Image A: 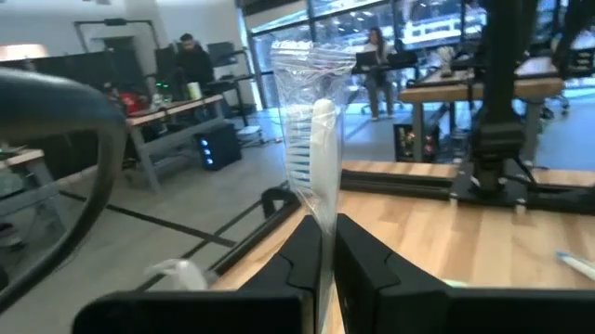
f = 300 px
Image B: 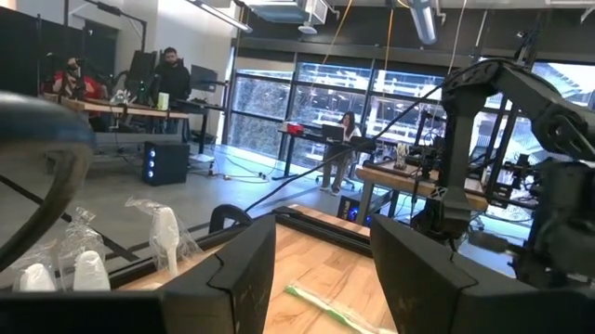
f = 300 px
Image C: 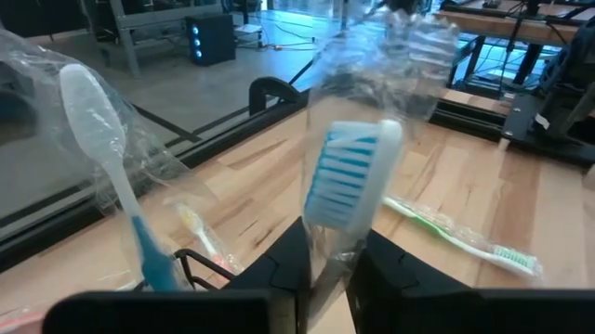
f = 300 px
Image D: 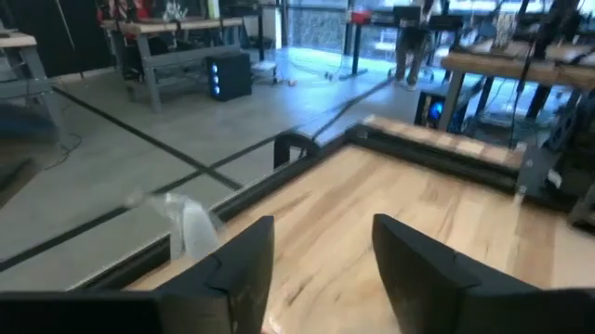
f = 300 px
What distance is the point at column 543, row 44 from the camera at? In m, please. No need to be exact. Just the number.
1.4
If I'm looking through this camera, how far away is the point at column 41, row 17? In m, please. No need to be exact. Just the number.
3.6
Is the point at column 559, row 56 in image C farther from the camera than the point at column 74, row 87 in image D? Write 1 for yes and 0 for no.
0
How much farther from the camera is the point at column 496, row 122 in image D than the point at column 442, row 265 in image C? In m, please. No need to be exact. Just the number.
2.1
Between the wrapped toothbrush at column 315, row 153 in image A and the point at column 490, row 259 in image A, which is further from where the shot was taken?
point at column 490, row 259 in image A
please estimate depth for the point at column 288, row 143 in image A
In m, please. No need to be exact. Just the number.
0.1
